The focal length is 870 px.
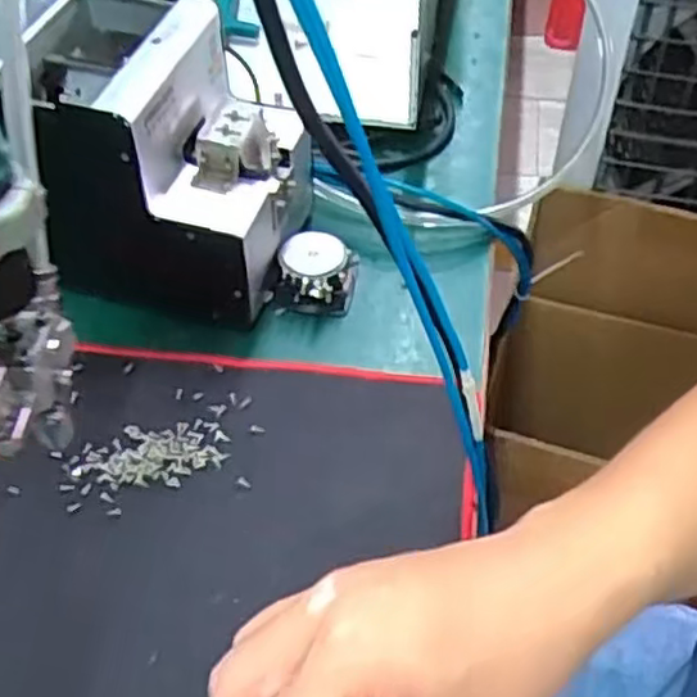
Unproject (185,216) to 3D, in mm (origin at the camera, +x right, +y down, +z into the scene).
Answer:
(-90, -73, 485)

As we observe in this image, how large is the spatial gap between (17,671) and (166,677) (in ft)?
0.222

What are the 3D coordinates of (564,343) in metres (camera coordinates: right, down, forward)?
(0.253, -0.006, 1.009)

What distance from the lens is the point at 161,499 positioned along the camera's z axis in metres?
0.454

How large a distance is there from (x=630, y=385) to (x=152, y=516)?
713 mm

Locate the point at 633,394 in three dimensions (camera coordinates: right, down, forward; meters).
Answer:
(0.337, 0.055, 1.015)

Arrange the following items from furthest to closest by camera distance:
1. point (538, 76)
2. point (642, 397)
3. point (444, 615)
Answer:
point (538, 76) > point (642, 397) > point (444, 615)

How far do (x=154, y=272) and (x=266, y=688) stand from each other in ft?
0.914

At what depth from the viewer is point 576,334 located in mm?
1005

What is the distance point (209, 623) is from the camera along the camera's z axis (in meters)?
0.407

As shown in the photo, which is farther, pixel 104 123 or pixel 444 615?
pixel 104 123

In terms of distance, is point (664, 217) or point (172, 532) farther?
point (664, 217)

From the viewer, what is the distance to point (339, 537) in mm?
442

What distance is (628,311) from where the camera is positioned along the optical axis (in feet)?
3.163

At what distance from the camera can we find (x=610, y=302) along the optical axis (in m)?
0.968

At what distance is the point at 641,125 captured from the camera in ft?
2.884

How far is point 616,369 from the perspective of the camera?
100.9 cm

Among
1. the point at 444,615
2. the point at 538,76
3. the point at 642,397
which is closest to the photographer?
the point at 444,615

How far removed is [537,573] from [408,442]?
16.9 centimetres

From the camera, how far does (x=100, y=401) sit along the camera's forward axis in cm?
49.1

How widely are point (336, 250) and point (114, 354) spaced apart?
0.150 metres

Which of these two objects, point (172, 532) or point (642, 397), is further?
point (642, 397)

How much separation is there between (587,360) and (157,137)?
673 millimetres
